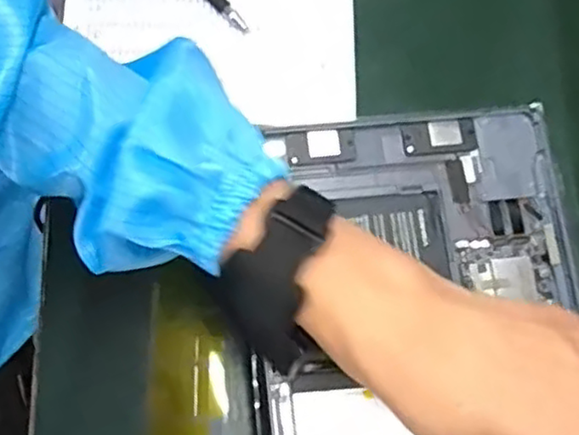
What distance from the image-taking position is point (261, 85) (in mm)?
478

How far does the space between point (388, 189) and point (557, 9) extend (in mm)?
245

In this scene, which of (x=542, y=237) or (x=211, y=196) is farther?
(x=542, y=237)

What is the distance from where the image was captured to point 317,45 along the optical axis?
0.48m

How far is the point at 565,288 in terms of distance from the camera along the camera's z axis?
1.238 ft

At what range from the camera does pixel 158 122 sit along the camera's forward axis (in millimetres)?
263

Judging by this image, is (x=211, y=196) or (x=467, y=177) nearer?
(x=211, y=196)

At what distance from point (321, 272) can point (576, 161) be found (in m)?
0.28

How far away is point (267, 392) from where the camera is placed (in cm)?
34.5

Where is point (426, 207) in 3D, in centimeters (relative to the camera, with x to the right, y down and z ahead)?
(7.2, -0.6, 38.0)

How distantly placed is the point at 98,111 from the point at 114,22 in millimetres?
233

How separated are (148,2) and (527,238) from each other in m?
0.30

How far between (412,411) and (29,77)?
0.665ft

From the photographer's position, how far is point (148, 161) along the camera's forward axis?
0.26m

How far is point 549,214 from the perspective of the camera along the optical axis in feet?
1.26

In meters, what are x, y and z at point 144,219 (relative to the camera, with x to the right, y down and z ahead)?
(-0.058, 0.000, 0.264)

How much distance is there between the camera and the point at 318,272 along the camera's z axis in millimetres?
267

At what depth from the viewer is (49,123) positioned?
271mm

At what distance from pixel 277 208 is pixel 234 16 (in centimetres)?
25.2

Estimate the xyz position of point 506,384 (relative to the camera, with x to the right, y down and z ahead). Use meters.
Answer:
(0.081, 0.063, 0.274)
